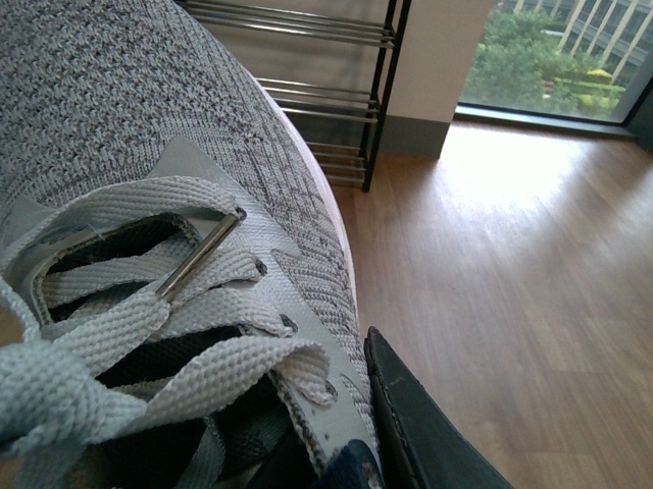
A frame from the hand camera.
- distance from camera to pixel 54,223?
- The depth is 8.0 centimetres.
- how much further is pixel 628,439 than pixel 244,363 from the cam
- Around 59.1 centimetres, I think.
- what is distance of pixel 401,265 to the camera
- The depth is 86.7 centimetres.
